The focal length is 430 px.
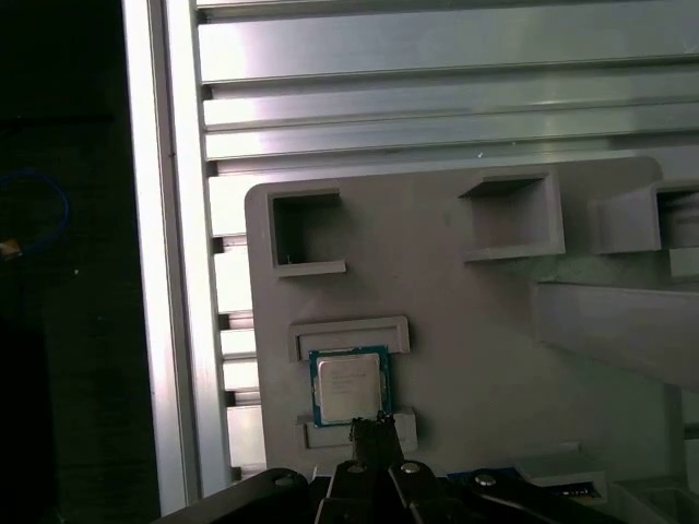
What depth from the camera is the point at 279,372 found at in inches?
8.52

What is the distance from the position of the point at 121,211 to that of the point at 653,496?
44.31 inches

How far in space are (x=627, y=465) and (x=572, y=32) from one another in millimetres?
231

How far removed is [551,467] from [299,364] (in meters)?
0.132

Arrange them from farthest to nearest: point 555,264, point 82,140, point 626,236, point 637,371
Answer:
point 82,140
point 555,264
point 626,236
point 637,371

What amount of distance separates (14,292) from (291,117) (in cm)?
114.3

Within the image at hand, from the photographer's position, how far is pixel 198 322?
0.222 meters

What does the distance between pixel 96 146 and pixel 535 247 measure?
3.769 feet

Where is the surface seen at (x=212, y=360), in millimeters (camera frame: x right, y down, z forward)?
(-71, 48, 222)

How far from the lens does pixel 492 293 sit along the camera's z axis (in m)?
0.220

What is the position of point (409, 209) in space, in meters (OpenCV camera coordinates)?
(0.030, -0.029, 0.218)

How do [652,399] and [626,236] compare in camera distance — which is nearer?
[626,236]

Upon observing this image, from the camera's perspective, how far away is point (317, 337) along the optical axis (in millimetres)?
207

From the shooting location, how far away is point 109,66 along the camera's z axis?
3.424ft

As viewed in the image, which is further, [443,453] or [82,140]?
[82,140]

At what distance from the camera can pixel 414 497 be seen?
0.097 metres

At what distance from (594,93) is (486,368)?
0.518 feet

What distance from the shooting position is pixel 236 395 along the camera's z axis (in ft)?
0.734

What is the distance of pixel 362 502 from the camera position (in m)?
0.091

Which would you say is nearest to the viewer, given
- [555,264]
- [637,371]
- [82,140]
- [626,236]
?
[637,371]

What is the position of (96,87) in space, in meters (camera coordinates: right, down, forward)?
(-0.619, -0.439, 1.043)

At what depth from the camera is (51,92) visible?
1040 millimetres

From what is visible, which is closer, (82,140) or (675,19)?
(675,19)
